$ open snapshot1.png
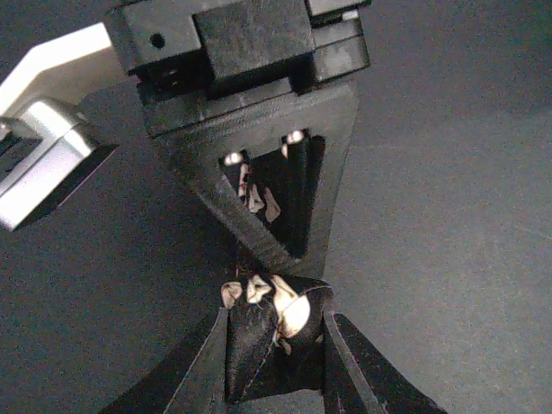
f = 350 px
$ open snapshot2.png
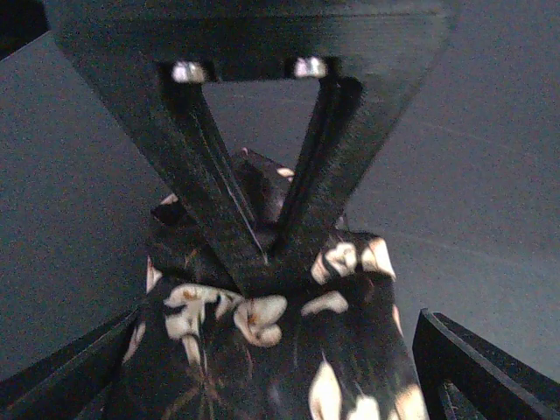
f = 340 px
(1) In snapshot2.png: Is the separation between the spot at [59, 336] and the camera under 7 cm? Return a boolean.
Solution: False
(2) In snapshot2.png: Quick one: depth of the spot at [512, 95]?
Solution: 19.2 cm
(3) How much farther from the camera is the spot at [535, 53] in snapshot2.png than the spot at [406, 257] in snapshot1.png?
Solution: 4.7 cm
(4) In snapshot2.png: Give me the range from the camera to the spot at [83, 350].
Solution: 6.7 cm
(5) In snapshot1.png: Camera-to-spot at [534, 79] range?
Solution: 21.7 cm
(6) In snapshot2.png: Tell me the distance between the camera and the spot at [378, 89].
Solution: 6.2 cm
